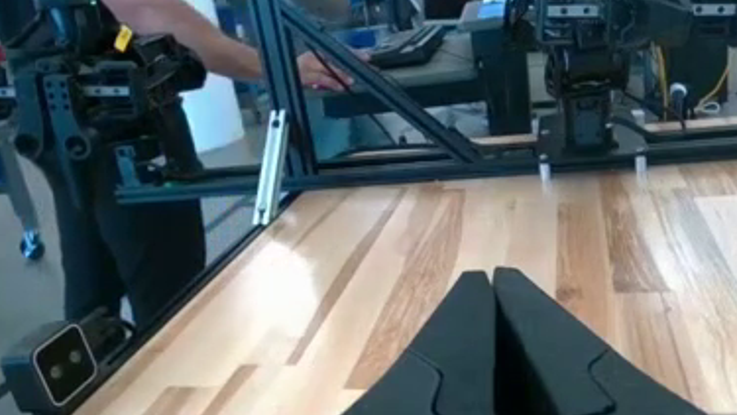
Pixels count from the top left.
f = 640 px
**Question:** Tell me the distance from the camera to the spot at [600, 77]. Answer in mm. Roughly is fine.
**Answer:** 683 millimetres

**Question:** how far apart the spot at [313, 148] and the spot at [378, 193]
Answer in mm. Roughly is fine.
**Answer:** 114 millimetres

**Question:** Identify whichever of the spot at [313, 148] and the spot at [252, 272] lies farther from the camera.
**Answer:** The spot at [313, 148]

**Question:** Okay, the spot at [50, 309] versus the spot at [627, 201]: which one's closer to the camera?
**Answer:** The spot at [627, 201]

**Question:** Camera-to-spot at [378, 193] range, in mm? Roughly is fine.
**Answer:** 762 millimetres

